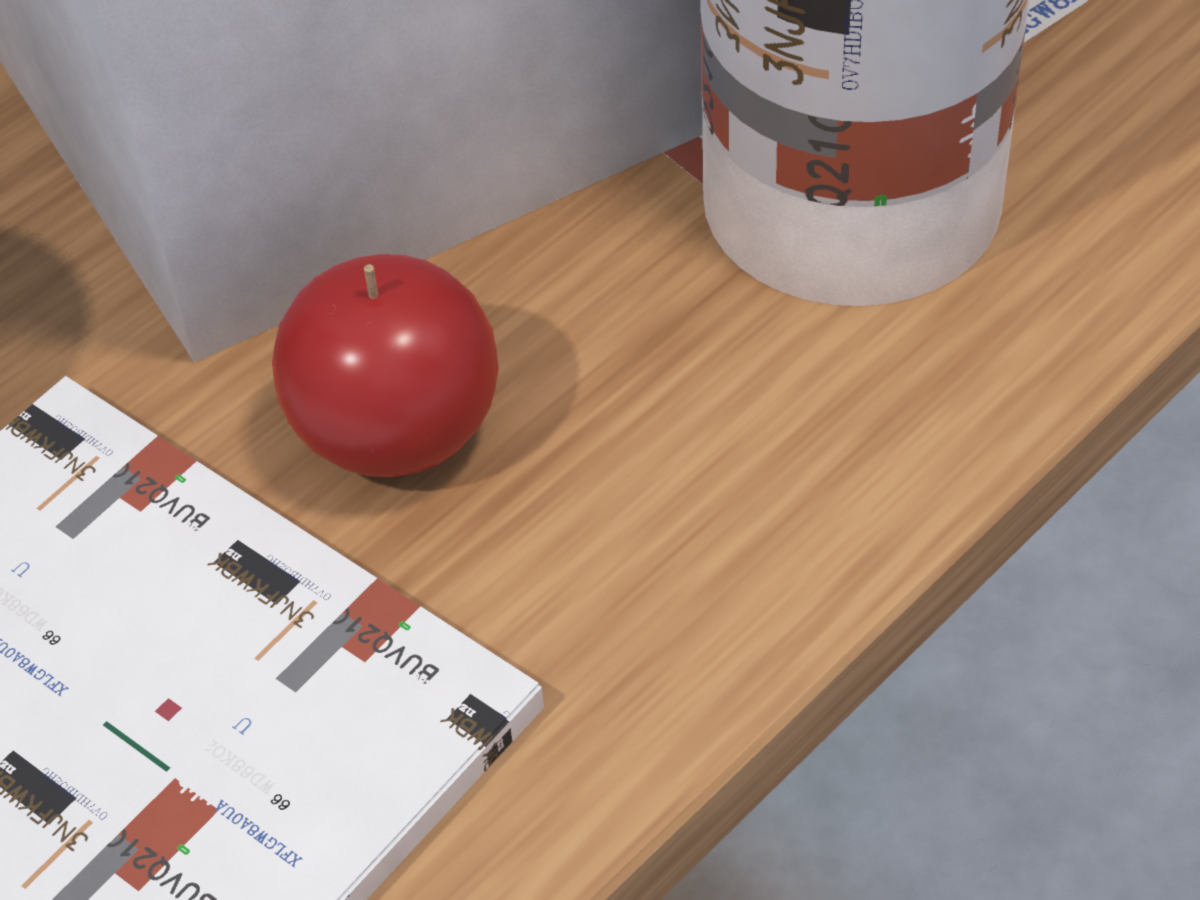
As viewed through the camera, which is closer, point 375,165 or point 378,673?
point 378,673

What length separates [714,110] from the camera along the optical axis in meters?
0.648

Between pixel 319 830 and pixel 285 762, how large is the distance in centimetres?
2.1

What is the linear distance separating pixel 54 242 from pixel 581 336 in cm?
16.3

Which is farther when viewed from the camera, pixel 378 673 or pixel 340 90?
pixel 340 90

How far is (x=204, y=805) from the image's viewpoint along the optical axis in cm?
56.4

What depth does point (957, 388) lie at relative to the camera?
2.127 ft

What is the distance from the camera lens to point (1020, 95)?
2.363 feet

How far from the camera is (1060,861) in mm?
1329

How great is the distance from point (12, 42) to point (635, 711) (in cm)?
29.1

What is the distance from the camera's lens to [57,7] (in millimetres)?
614

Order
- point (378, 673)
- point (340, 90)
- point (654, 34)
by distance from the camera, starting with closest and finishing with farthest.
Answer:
point (378, 673)
point (340, 90)
point (654, 34)

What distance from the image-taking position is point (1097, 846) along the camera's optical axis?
1334 millimetres

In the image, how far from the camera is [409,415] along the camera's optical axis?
0.601 m

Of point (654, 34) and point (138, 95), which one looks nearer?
point (138, 95)

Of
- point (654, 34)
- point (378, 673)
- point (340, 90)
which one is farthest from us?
point (654, 34)

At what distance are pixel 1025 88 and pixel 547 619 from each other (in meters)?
0.241

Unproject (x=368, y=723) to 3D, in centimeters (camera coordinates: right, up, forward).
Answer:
(-5.7, -6.7, 57.6)

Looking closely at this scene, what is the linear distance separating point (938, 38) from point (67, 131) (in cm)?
26.0

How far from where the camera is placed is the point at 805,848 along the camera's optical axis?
1.341 m

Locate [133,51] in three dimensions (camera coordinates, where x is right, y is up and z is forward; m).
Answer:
(-0.115, 0.098, 0.579)

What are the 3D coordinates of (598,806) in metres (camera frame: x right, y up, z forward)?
(0.000, -0.087, 0.571)

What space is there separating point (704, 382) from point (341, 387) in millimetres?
110
